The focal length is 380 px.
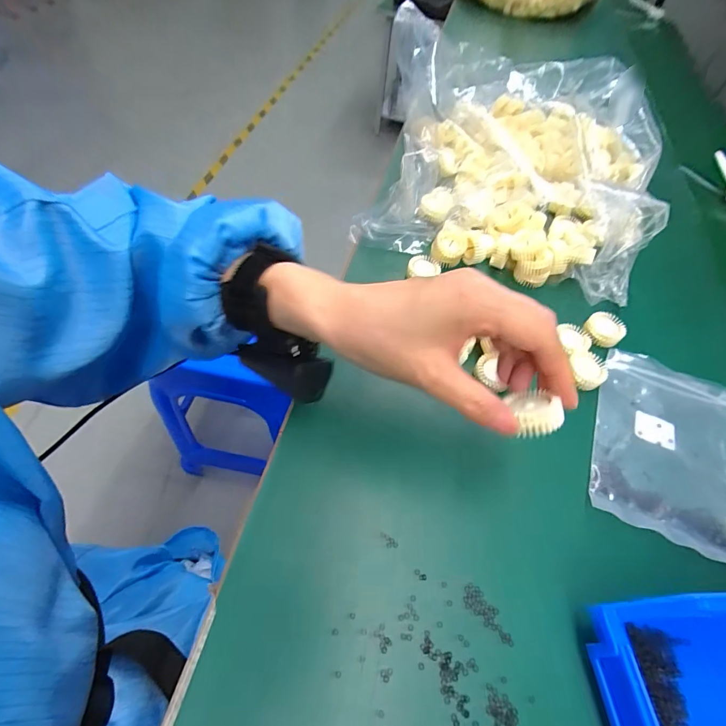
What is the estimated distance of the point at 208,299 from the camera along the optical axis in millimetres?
221

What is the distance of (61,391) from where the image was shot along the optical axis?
0.970 ft

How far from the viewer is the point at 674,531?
9.84 inches

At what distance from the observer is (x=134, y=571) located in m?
0.36

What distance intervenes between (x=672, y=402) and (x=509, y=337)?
22.0 cm

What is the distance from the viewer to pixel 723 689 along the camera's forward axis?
202mm

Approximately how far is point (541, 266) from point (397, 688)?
1.143 feet

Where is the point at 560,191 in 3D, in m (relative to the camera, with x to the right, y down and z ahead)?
(0.222, -0.192, 0.439)

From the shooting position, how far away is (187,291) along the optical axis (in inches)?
8.42

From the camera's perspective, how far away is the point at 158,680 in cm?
27.8

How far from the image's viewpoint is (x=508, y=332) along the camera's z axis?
0.19 metres

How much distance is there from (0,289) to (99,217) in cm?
7.2

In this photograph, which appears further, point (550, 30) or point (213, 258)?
point (550, 30)

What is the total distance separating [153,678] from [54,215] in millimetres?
325

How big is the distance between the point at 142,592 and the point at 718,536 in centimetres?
46.2

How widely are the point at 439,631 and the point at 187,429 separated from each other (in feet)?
2.48

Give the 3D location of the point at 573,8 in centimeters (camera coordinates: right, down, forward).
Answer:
(48.2, -81.1, 91.2)

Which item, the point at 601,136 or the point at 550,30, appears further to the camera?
the point at 550,30

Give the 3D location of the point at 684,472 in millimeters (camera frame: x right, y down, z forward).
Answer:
(235, 81, 277)

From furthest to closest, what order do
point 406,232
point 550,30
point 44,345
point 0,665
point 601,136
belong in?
1. point 550,30
2. point 601,136
3. point 406,232
4. point 44,345
5. point 0,665

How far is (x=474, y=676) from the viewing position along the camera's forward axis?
203 millimetres

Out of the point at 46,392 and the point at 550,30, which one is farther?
the point at 550,30

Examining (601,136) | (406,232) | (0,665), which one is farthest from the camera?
(601,136)
